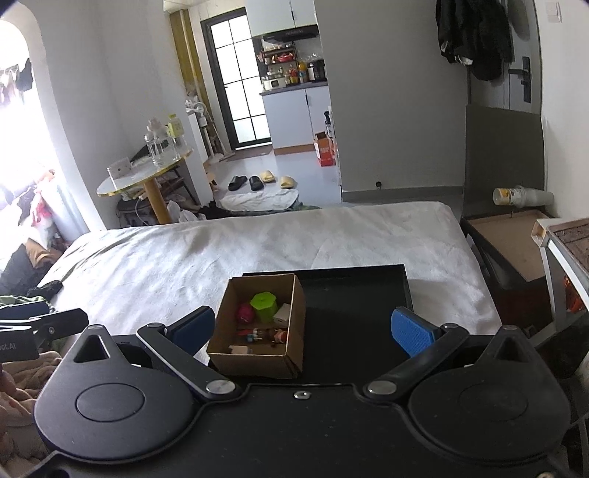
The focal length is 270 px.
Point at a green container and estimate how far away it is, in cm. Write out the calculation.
Position in the image: (264, 304)
Endpoints: (259, 293), (273, 319)
Apparent span = √((273 − 259)² + (319 − 293)²) = 30 px
Physical span ≈ 6.7 cm
Distance = focal length × physical span ÷ apparent span = 270 × 6.7 ÷ 30 = 60.3 cm
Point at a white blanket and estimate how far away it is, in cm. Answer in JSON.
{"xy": [133, 278], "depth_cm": 86.3}
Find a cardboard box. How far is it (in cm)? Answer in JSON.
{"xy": [281, 360], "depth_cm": 42.8}
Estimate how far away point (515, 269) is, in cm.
53.9
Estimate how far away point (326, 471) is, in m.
0.034
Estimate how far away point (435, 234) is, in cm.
75.1
